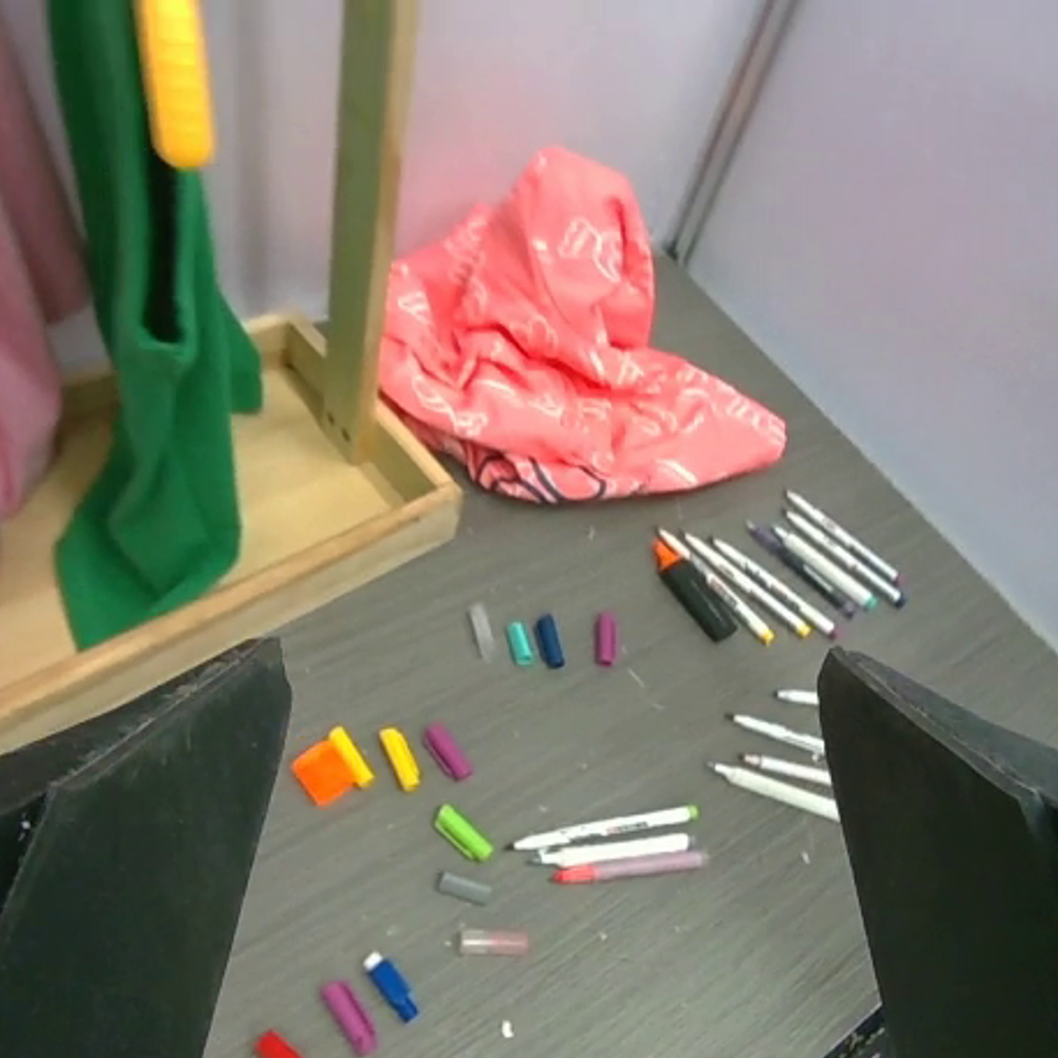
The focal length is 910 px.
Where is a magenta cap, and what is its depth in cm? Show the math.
Pixel: (341, 1001)
Edges: (329, 982), (372, 1051)
Apparent size = sqrt((372 - 329)^2 + (1051 - 982)^2) = 81 px
Real size: about 4.2 cm
Distance from the camera = focal length * real size / apparent size = 910 * 4.2 / 81 = 47.2 cm
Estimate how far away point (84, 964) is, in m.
0.09
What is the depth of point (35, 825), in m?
0.08
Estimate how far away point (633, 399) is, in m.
0.80
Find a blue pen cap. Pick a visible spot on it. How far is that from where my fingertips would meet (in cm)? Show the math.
Where the fingertips would meet: at (552, 662), depth: about 14.9 cm
Blue pen cap: at (383, 971), depth: about 49.9 cm
Forward = object depth - fingertip depth = 49.9 - 14.9 = 35.0 cm
Right of the fingertips: about -9.9 cm
Down from the fingertips: about 21.1 cm
Distance = sqrt(forward^2 + right^2 + down^2) = sqrt(35.0^2 + (-9.9)^2 + 21.1^2) = 42.1 cm
